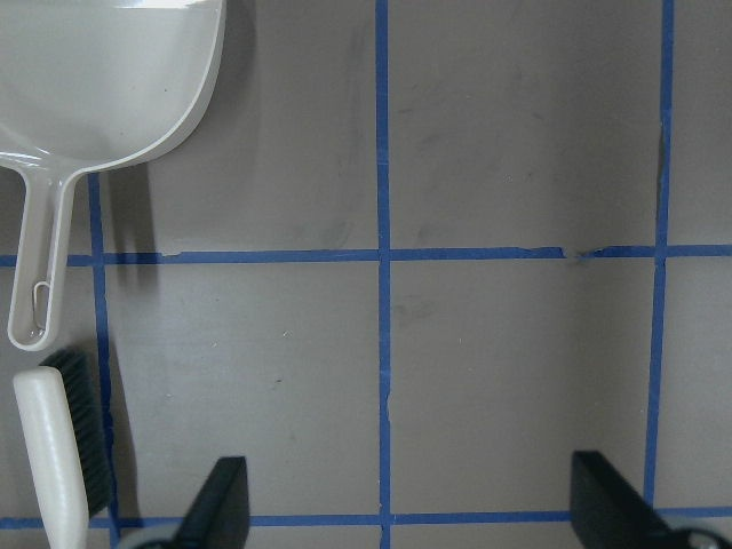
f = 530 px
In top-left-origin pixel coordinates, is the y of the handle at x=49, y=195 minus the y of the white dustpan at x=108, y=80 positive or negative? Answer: Positive.
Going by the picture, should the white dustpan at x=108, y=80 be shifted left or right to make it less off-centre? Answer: Right.
